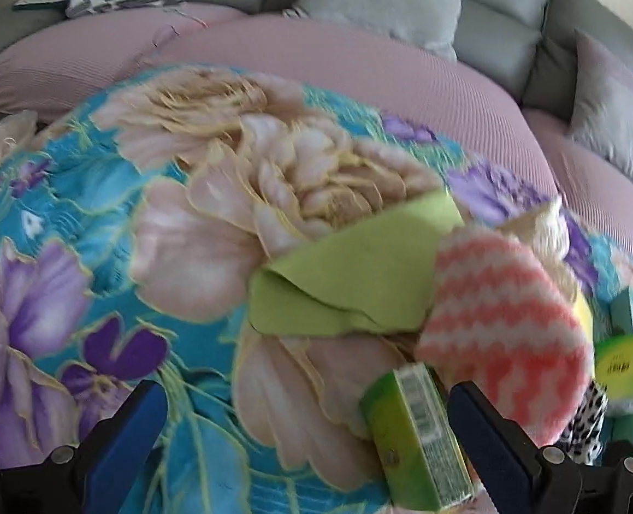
Q: Looking at this photo, what's the depth of the floral blanket at 50,218?
A: 18.7cm
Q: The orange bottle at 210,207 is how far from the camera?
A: no orange bottle visible
Q: How far does the camera sit from the folded green cloth at 356,278?
A: 19.7cm
